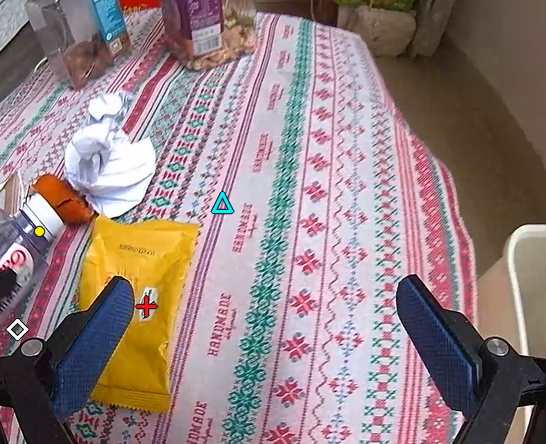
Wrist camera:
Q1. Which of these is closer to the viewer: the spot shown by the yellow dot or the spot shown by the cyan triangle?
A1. The spot shown by the yellow dot.

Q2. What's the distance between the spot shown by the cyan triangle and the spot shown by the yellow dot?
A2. 13.7cm.

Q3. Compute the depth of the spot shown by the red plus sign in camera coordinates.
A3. 18.4cm.

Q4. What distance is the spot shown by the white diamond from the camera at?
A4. 17.8cm.

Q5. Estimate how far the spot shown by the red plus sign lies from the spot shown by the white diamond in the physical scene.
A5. 12.0cm.

